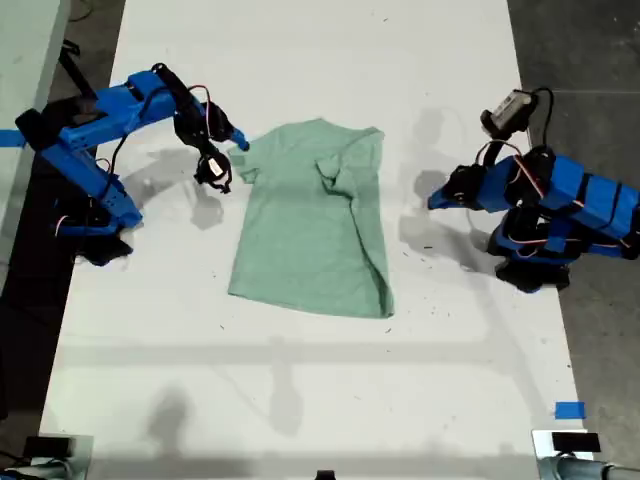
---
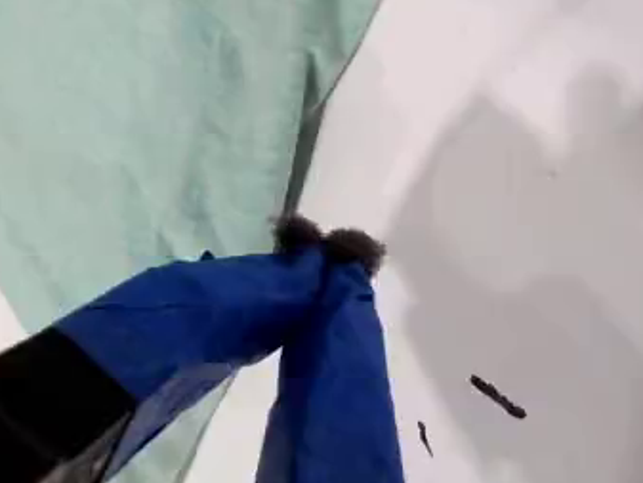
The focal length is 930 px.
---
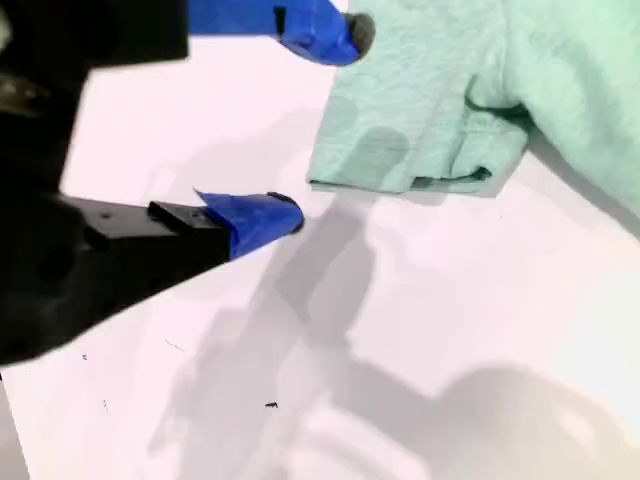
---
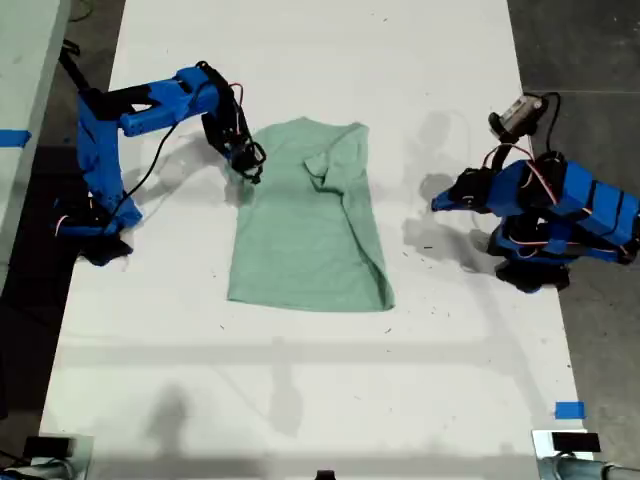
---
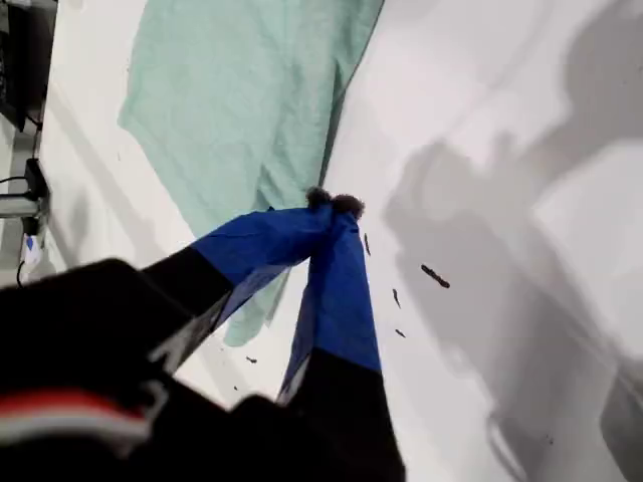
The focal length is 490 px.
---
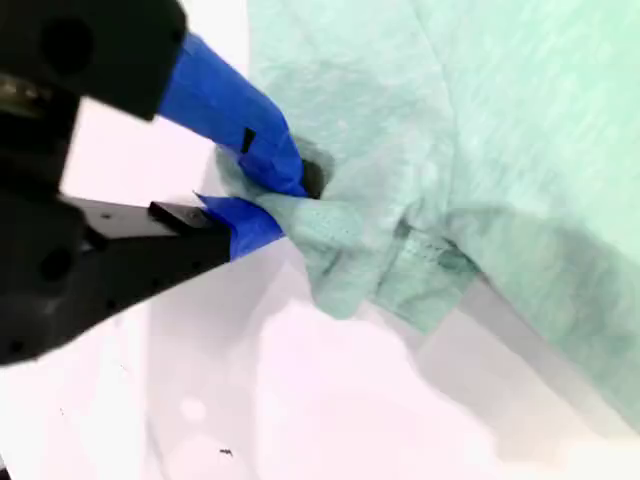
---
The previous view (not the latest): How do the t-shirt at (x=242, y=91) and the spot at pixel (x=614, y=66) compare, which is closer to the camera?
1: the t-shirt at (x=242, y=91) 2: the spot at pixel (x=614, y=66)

2

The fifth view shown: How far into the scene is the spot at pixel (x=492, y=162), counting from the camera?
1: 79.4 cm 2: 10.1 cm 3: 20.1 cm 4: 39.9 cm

3

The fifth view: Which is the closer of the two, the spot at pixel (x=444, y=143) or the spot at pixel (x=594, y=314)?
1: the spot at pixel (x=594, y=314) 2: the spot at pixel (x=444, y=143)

1

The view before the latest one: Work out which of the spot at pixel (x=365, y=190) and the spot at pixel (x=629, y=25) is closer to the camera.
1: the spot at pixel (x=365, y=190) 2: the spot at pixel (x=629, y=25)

2

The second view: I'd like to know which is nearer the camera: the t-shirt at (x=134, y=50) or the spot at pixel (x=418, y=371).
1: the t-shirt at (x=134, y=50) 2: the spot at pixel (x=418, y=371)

2

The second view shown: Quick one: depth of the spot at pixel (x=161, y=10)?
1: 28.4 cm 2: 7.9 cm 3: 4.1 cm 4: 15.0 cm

1

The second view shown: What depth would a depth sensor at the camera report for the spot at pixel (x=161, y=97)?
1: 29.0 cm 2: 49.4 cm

1

